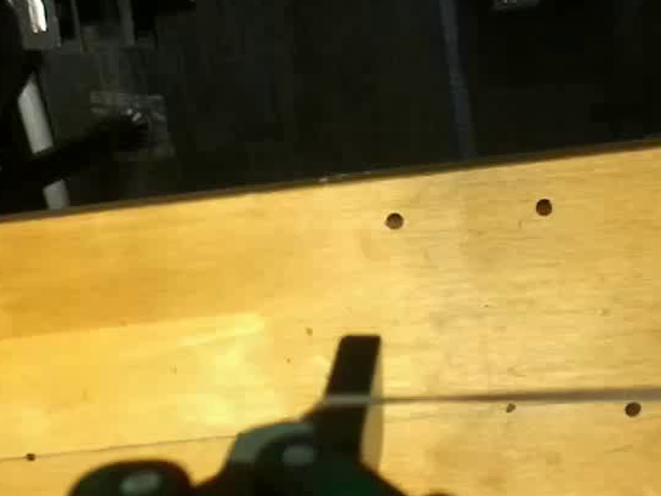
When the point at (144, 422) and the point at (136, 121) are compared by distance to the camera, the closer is the point at (144, 422).
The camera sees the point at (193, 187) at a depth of 140 cm.
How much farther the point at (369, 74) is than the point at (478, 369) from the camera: 80 cm.
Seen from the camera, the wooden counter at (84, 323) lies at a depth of 52 cm.
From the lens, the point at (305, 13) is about 127 cm away.
